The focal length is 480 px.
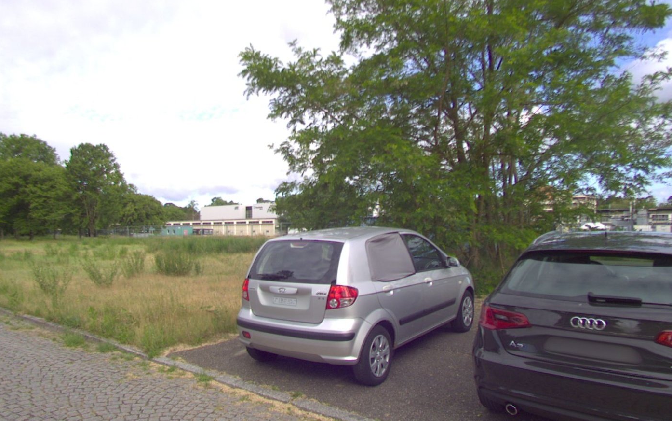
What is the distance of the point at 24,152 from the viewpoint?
73042 millimetres

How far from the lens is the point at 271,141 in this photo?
40.2 feet

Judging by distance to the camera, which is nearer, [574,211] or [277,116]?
[277,116]

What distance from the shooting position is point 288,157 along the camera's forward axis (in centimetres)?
1204

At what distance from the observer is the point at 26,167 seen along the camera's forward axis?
62.0 m

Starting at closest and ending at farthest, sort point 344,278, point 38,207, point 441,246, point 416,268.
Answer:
point 344,278 < point 416,268 < point 441,246 < point 38,207

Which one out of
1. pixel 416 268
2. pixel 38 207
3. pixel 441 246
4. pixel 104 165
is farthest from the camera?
pixel 38 207

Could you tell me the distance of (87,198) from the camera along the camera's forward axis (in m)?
51.5

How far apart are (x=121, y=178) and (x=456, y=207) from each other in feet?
178

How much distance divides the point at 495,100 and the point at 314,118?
3442 millimetres

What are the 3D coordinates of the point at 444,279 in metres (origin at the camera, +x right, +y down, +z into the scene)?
(1.31, 0.82, 5.99)

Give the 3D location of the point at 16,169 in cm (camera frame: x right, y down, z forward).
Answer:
(-4173, -530, 5943)

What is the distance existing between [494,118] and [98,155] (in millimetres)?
53085

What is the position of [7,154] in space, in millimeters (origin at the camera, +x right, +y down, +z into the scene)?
(-51696, -8652, 71749)

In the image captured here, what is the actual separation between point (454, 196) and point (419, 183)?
6.18 feet

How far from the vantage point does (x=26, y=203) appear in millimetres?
58368

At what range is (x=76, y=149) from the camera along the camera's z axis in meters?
53.8

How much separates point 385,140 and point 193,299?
4.82 m

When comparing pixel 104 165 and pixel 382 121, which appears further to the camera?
pixel 104 165

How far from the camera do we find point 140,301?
936cm

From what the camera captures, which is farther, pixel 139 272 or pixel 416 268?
pixel 139 272

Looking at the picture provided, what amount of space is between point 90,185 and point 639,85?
178 ft

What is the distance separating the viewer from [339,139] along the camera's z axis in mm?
8398
